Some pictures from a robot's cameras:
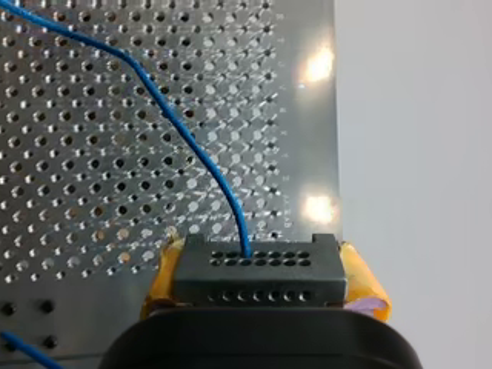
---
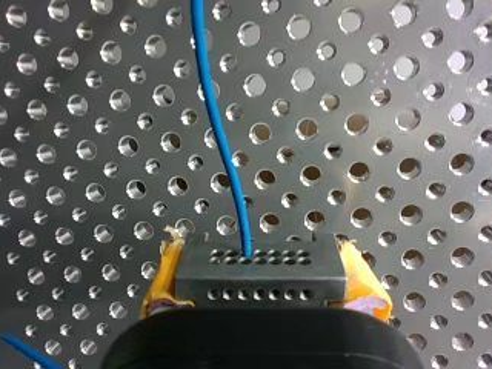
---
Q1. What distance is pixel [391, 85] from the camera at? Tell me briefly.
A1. About 0.185 m.

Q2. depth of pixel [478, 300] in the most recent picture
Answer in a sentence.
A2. The depth is 0.199 m.

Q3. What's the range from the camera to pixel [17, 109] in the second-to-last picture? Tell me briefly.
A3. Maybe 0.380 m.

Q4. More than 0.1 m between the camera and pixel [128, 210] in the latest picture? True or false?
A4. True.

